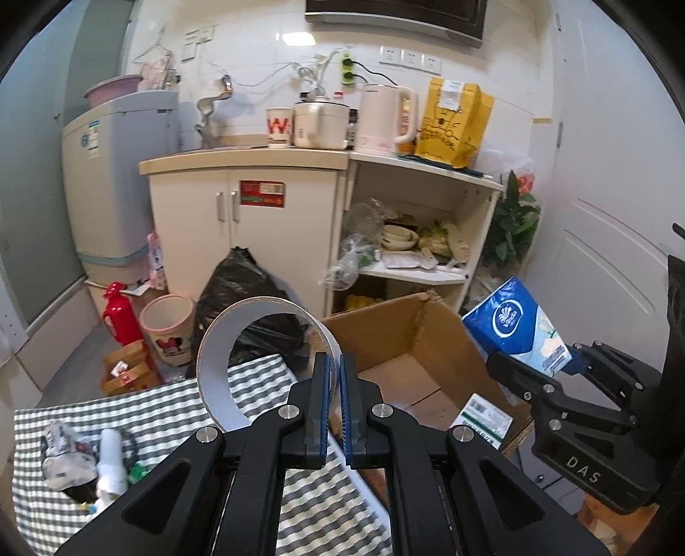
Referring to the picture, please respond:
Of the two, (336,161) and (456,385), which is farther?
(336,161)

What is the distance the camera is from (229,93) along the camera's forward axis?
30.14 inches

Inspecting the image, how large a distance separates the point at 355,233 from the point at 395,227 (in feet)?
0.80

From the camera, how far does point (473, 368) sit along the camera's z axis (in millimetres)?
369

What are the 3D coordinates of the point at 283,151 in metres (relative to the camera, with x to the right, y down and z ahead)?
(-0.133, -0.387, 0.635)

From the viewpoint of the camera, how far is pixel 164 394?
1.055 feet

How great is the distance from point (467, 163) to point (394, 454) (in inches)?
35.90

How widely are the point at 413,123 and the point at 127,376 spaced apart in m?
1.15

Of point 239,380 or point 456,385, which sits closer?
point 239,380

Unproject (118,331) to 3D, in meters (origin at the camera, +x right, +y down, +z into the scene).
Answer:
(-0.870, 0.154, 0.809)

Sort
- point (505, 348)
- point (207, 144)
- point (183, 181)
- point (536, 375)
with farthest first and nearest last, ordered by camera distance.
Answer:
1. point (207, 144)
2. point (183, 181)
3. point (505, 348)
4. point (536, 375)

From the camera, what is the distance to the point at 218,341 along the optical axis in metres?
0.14

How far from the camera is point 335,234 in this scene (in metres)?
0.78

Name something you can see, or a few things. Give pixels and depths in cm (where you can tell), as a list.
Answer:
- open cardboard box [407, 338]: 47.5 cm
- red extinguisher [120, 312]: 78.4 cm
- crumpled wrapper [69, 453]
- tissue pack [516, 325]: 13.8 cm
- checked tablecloth [266, 381]: 36.9 cm
- pink bin [169, 329]: 82.8 cm

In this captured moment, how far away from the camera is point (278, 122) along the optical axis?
2.093ft

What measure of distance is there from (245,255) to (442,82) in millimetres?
876

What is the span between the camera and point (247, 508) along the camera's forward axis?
41 mm

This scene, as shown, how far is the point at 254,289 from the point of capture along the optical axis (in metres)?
0.77
